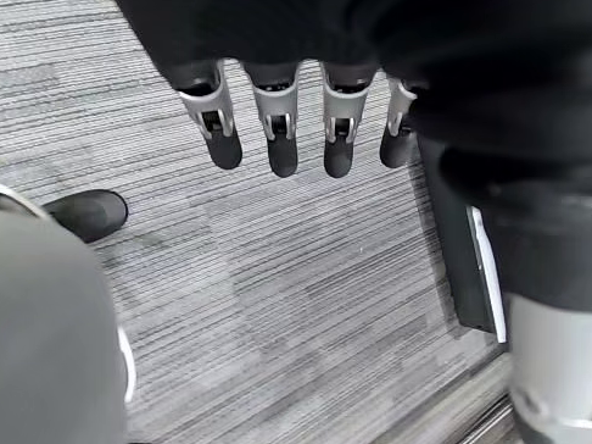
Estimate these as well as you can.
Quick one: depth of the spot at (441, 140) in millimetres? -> 60 mm
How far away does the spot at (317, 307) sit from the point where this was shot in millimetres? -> 677 mm
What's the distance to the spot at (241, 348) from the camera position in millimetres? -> 625 mm
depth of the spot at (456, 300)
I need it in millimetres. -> 803 mm
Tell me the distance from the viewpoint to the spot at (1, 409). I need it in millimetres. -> 126 mm
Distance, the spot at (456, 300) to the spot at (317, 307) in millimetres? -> 340 mm
